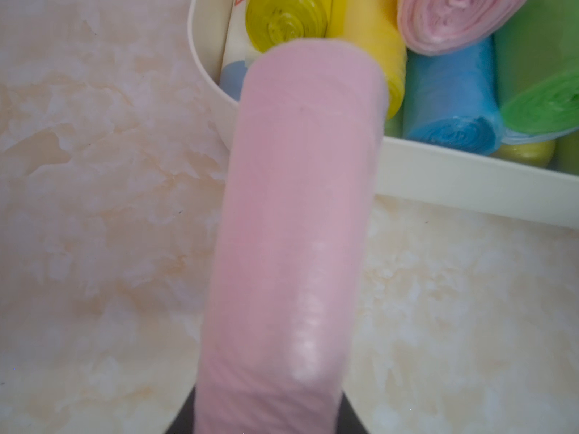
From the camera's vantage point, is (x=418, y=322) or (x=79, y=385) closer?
(x=79, y=385)

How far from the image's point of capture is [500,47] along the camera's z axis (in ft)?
0.42

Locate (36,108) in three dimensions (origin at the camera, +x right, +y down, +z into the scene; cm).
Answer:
(-18.6, -7.5, 16.0)

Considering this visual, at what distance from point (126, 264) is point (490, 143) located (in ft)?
0.71

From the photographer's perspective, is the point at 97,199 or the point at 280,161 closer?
the point at 280,161

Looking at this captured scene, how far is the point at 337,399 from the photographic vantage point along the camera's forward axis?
2.47 inches

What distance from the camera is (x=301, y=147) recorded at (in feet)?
0.22

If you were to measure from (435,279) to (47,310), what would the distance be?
0.27 m

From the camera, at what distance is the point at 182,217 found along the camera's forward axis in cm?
16.5

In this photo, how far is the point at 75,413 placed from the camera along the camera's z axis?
0.13 metres

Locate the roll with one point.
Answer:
(298, 226)

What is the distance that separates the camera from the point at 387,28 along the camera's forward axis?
126mm

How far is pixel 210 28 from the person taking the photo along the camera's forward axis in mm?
136

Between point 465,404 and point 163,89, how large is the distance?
0.30 m

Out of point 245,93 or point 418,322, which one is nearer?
point 245,93

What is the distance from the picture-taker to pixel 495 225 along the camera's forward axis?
21.4 cm

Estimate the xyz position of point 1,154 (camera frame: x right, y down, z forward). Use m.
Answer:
(-0.200, -0.041, 0.149)

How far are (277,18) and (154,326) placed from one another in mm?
181

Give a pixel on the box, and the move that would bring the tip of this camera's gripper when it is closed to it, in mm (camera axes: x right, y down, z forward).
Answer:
(472, 180), offset (110, -69, 50)
